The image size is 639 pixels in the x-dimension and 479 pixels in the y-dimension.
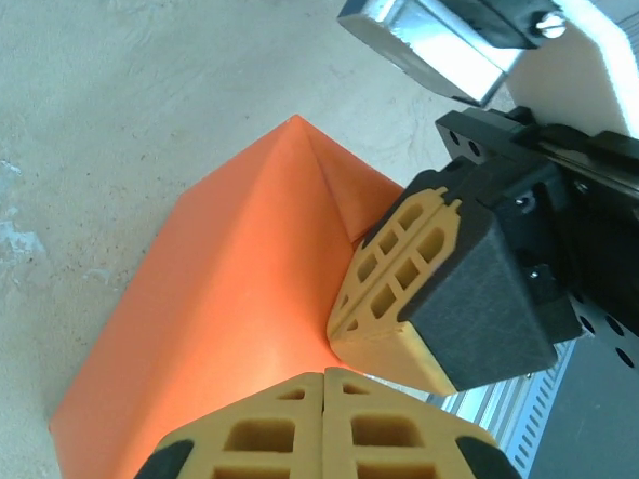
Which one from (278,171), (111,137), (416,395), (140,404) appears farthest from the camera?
(416,395)

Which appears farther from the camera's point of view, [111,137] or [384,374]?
[111,137]

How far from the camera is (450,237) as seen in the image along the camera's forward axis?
0.12 m

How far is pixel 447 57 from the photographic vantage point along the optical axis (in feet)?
0.33

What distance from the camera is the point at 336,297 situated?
15.3 centimetres

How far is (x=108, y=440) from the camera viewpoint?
0.13 metres

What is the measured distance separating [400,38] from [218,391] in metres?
0.11

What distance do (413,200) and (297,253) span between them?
0.04 metres

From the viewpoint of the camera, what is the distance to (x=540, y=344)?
0.13m

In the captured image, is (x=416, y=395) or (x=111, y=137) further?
(x=416, y=395)

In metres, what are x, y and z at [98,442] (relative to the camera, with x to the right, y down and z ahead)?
(-0.072, 0.066, 0.137)

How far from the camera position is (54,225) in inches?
9.68

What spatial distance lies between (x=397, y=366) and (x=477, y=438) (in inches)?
2.74

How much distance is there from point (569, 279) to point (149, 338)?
141mm

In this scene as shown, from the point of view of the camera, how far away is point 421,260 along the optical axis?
0.412 ft

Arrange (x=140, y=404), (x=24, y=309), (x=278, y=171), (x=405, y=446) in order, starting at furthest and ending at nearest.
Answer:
1. (x=24, y=309)
2. (x=278, y=171)
3. (x=140, y=404)
4. (x=405, y=446)

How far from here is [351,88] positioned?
1.263 feet

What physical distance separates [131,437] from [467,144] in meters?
0.14

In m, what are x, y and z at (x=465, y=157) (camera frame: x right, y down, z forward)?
(0.050, -0.028, 0.145)

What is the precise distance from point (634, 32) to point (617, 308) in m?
0.62

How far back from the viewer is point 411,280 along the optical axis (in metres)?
0.13

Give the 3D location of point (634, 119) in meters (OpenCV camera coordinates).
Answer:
(0.079, -0.030, 0.104)
